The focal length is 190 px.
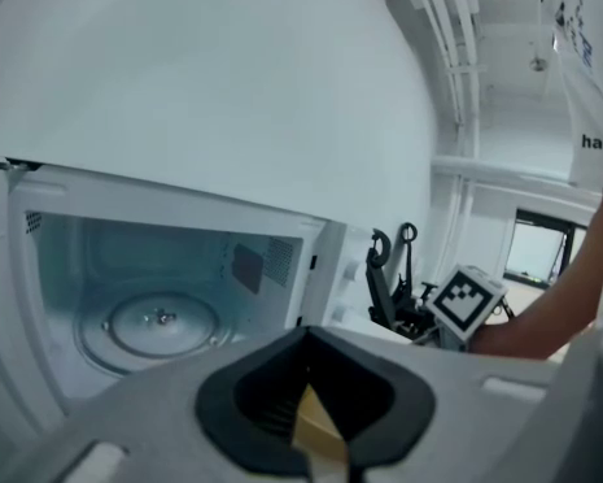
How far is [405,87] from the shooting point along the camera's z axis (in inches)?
50.21

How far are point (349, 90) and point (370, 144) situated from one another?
0.341 meters

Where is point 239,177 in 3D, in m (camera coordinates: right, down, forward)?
(-0.184, -0.190, 0.545)

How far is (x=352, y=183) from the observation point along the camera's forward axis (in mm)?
996

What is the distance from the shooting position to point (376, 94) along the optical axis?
0.980 meters

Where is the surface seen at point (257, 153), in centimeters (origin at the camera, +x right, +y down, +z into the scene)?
(-13.6, -27.3, 56.6)

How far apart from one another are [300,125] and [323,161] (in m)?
0.192

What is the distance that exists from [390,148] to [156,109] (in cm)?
140.2

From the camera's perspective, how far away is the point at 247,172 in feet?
1.835

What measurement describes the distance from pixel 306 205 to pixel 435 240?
9.360 feet

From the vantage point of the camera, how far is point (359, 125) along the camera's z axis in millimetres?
923

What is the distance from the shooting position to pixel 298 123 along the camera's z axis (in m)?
0.649

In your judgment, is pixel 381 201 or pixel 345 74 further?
pixel 381 201

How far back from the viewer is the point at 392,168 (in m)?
1.342

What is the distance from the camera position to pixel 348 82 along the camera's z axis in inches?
30.55

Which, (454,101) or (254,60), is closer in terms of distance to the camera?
(254,60)
